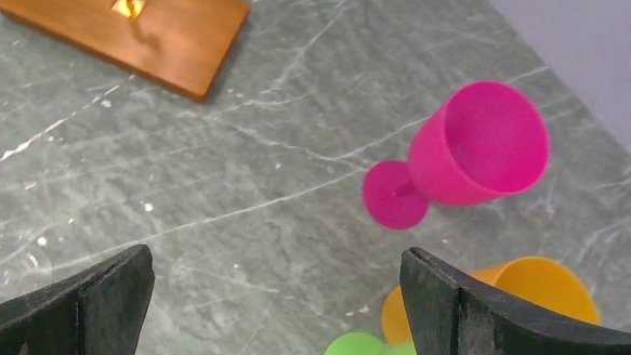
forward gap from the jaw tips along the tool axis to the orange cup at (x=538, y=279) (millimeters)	62
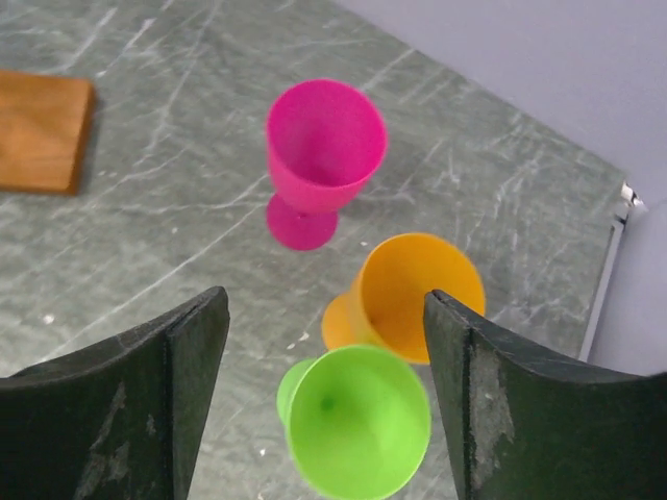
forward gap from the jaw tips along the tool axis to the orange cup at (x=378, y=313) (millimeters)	95
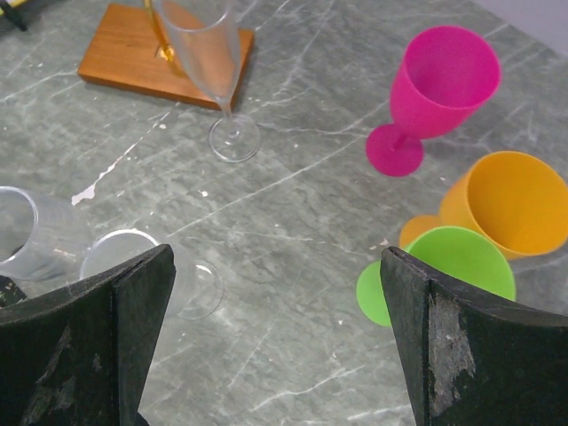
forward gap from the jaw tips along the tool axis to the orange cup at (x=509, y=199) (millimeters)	120
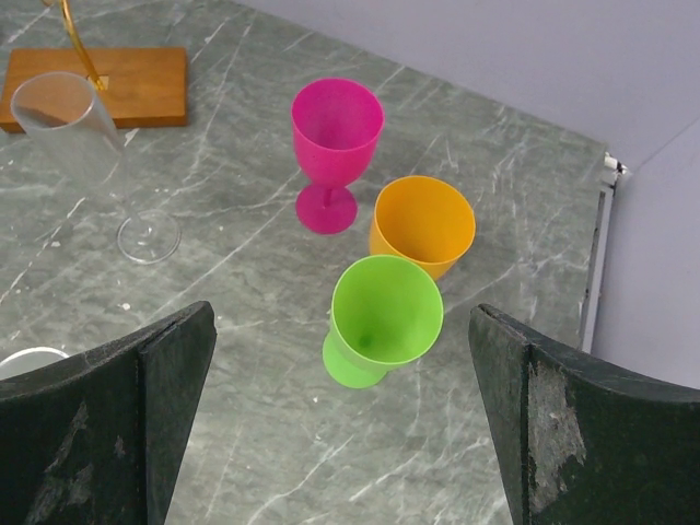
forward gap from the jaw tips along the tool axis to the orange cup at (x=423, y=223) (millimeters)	198
